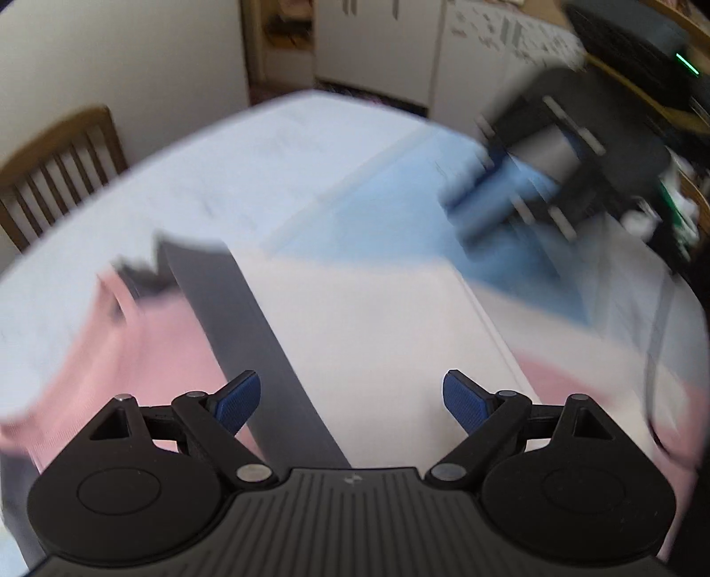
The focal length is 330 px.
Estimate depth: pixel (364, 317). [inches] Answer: 8.3 inches
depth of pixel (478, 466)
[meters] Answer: 0.061 meters
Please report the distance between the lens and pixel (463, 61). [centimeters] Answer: 145.0 centimeters
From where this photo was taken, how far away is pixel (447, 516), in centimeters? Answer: 4.7 centimeters
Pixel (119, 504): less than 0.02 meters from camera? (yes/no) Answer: No
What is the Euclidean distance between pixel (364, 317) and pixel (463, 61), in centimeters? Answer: 190.8 centimeters
